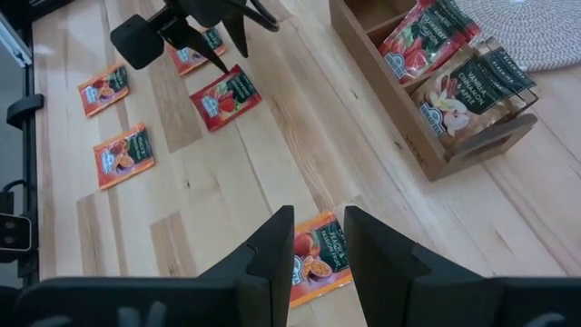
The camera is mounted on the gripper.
If a vertical line is drawn on the image halfway between the red tea sachet at (x=229, y=96) and the red foil strawberry sachet at (x=437, y=28), is the red tea sachet at (x=229, y=96) to its right or left?
Answer: left
Dragging the red foil strawberry sachet at (x=437, y=28) to the left in the image: toward the centre or away from the centre?
Answer: toward the centre
A tight bounding box around the red tea sachet at (x=229, y=96) must grow to also include the packet at (x=321, y=272). Which side edge has to be pushed outward, the left or right one?
Answer: right
Looking from the bottom of the picture upward, is the red foil strawberry sachet at (x=437, y=28) seen later than the packet at (x=321, y=272)?
Answer: yes
